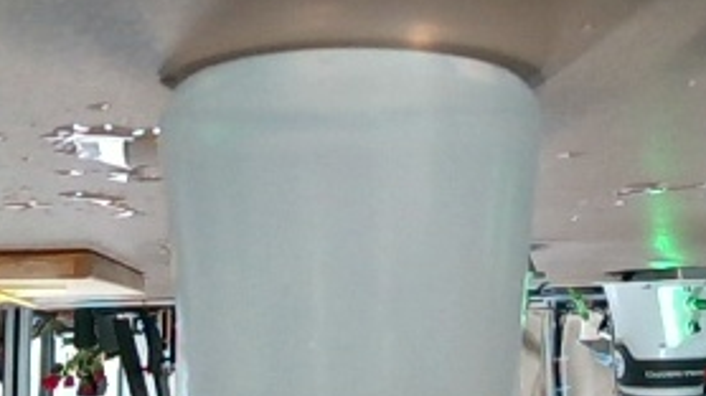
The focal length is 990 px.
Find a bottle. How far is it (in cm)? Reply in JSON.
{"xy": [354, 336], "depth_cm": 15.4}
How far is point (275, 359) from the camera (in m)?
0.157
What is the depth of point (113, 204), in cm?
34.7
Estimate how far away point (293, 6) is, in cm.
13.5
